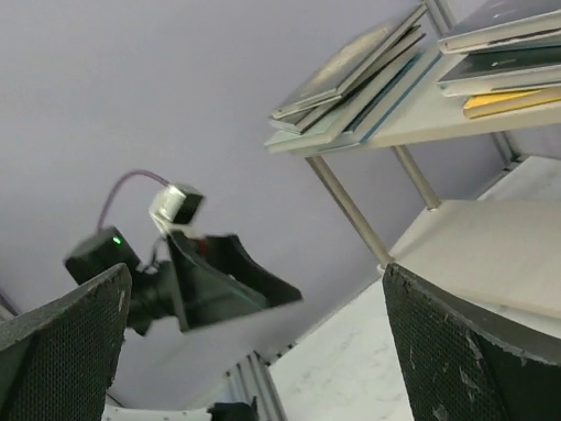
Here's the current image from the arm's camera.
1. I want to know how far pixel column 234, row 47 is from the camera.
778 millimeters.
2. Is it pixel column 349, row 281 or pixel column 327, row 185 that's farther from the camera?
Pixel column 349, row 281 is the more distant one.
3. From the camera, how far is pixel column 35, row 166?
It's roughly 743 millimeters from the lens.
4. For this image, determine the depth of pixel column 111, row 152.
770 millimeters, roughly.
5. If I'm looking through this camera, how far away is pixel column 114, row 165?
I'd say 778 millimeters.
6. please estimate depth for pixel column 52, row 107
It's about 726 millimeters away.
